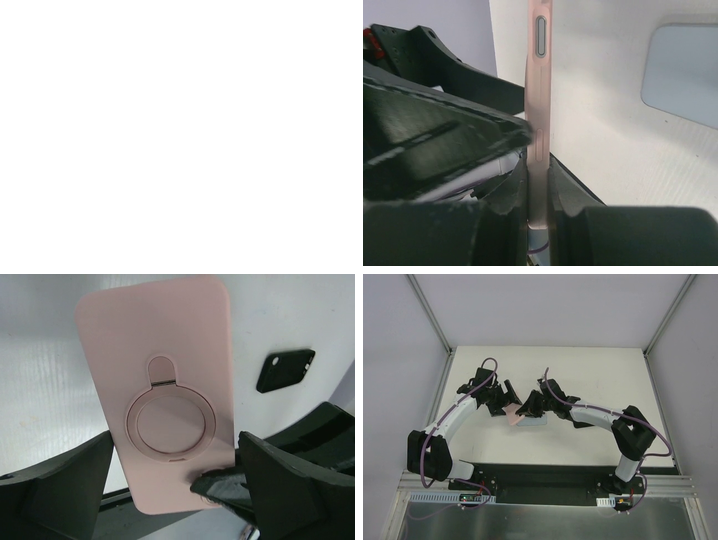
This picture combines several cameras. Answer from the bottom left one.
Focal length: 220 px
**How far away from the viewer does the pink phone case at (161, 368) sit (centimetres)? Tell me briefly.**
Its depth is about 12.1 cm.

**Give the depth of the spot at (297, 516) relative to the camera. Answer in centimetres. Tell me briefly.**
It's roughly 7.7 cm from the lens.

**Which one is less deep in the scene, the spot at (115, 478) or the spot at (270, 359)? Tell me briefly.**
Should be the spot at (115, 478).

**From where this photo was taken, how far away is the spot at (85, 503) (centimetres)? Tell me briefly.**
About 10.4 cm from the camera.

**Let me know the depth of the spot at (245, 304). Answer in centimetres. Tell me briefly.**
That's 28.4 cm.

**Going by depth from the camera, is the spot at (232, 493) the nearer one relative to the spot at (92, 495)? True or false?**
False

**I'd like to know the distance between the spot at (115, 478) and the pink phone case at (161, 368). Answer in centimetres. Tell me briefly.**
Approximately 25.3 cm.

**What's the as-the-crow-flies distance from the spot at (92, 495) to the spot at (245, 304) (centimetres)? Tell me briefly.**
Around 28.5 cm.

